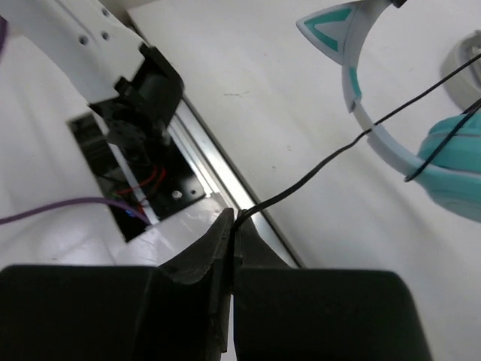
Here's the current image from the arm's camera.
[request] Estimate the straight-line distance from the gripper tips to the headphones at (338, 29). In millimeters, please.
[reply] 155
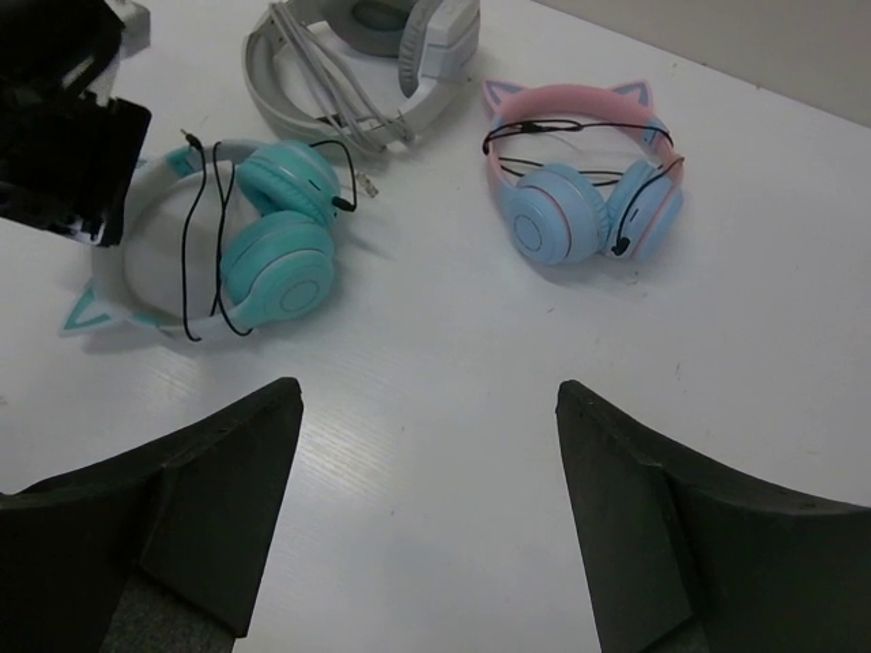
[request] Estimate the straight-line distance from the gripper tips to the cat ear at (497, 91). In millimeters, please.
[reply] 444
